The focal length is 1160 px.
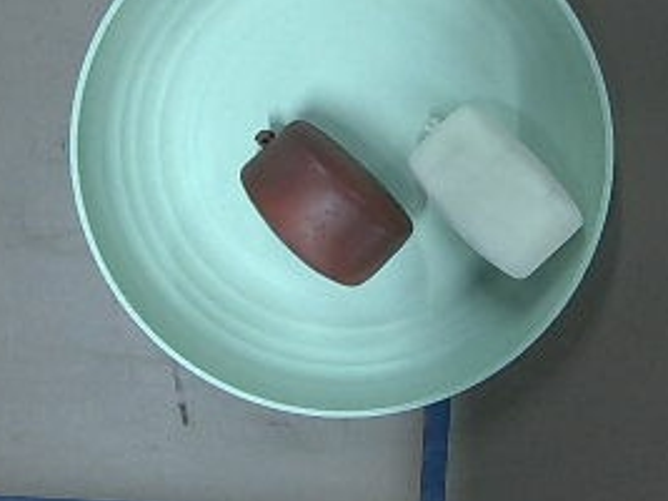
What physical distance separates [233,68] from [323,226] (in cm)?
7.6

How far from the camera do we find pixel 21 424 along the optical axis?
491 millimetres

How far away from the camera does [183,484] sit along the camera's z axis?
1.617 feet

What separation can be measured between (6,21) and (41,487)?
0.632ft

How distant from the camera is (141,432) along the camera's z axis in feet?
1.60

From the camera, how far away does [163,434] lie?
48.8 centimetres

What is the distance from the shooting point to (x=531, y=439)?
1.564 feet

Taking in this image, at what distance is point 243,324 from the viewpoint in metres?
0.46

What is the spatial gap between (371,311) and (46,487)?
0.16 metres

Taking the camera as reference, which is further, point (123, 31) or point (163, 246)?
point (163, 246)

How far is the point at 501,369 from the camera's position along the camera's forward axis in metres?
0.44

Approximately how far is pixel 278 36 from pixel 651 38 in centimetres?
14.2

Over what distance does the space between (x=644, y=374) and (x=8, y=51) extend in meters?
0.28

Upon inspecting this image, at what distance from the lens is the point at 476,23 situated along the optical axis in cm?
43.0

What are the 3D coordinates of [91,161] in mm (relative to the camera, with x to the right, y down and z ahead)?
(-90, -33, 433)

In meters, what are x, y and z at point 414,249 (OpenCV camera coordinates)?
(0.031, -0.001, 0.457)

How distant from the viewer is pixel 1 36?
450 mm

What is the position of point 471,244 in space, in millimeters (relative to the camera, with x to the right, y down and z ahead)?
(50, -2, 418)

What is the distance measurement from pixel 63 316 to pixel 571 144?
214 millimetres
